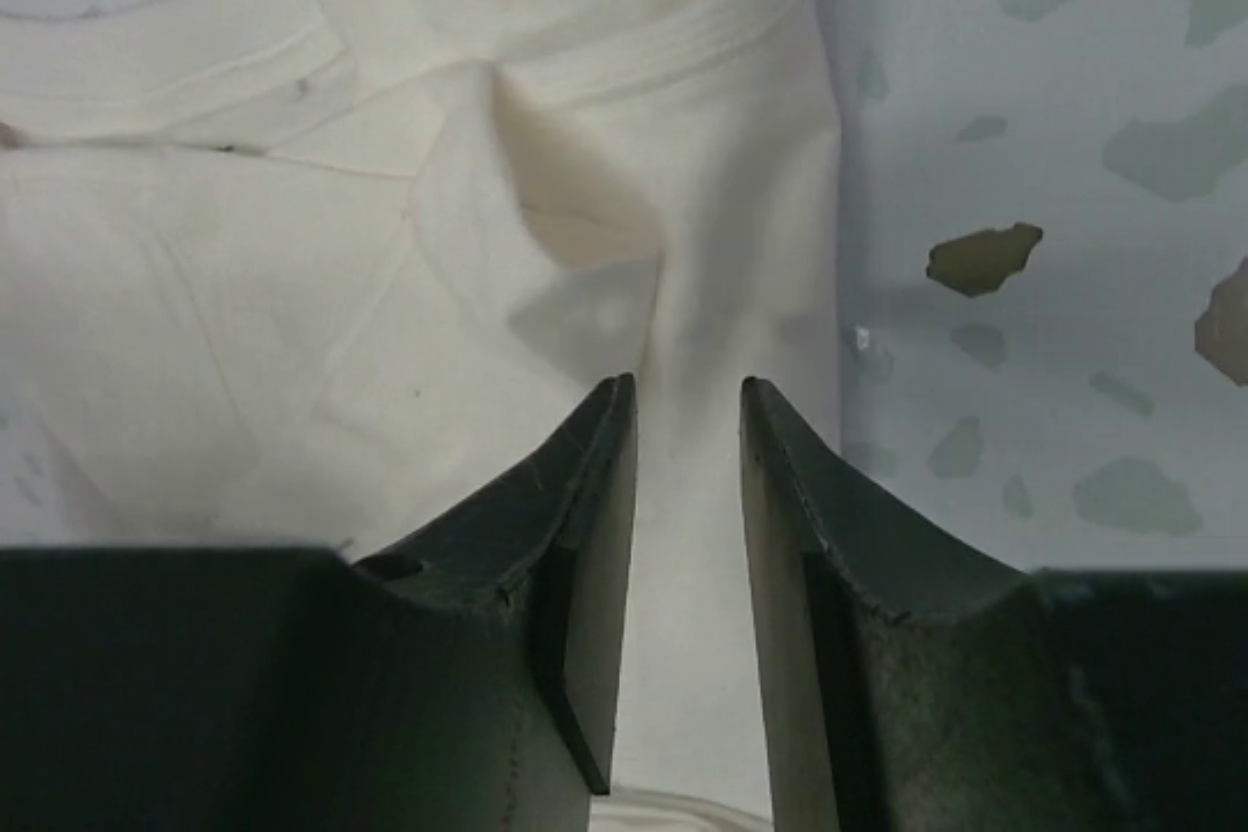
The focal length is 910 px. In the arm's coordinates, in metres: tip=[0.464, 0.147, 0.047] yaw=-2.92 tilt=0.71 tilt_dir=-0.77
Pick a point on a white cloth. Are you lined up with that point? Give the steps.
White cloth: pixel (528, 128)
Where the gripper would land if lowered straight down: (740, 353)
Gap right in the picture ≈ -0.040 m
Gap up in the picture ≈ 0.041 m
Picture right, in the arm's axes = (cos(yaw), sin(yaw)) = (cos(-2.92), sin(-2.92)) = (-0.976, -0.220)
Picture up, in the arm's axes = (-sin(yaw), cos(yaw)) = (0.220, -0.976)
Move = gap right × picture right + gap up × picture up = -0.040 × (-0.976, -0.220) + 0.041 × (0.220, -0.976) = (0.048, -0.031) m
Target = tip + move = (0.464, 0.147) + (0.048, -0.031) = (0.512, 0.116) m
Length of the move = √(0.048² + (-0.031)²) = 0.057 m
Lined up (within 0.02 m)? 0.057 ≥ 0.02, so no
